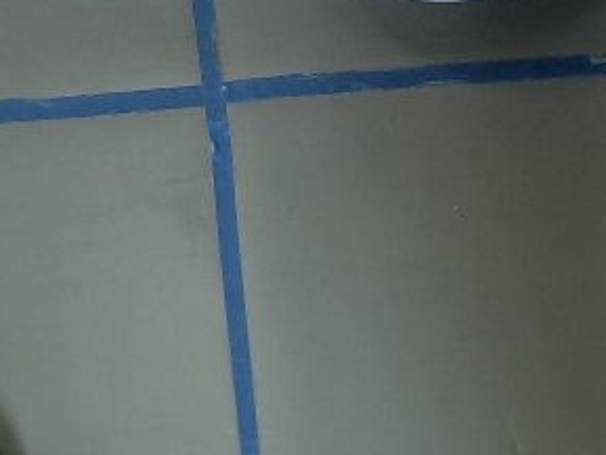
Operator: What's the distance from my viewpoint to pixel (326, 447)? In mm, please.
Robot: 514 mm
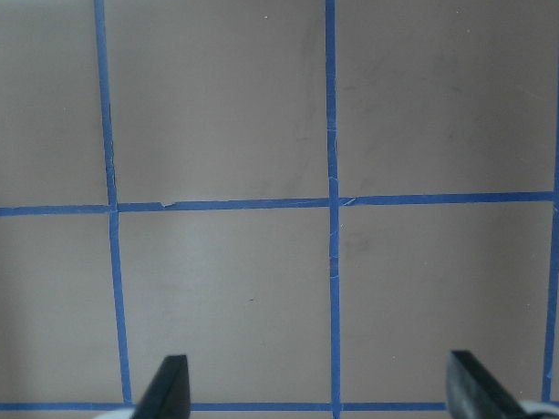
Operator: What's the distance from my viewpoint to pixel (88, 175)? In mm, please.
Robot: 472 mm
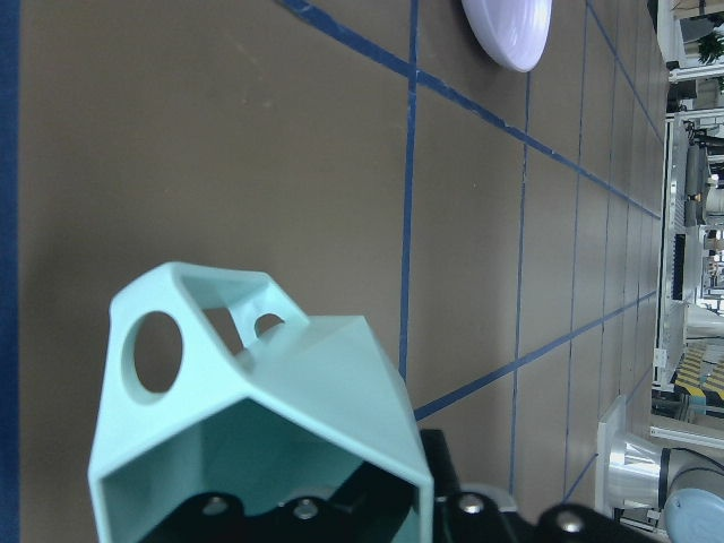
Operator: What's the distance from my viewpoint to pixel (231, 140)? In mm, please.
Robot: 282 mm
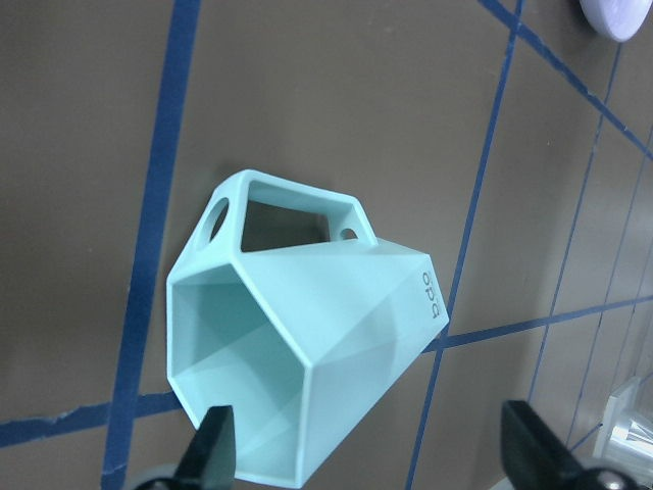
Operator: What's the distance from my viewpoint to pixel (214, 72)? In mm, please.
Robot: 189 mm
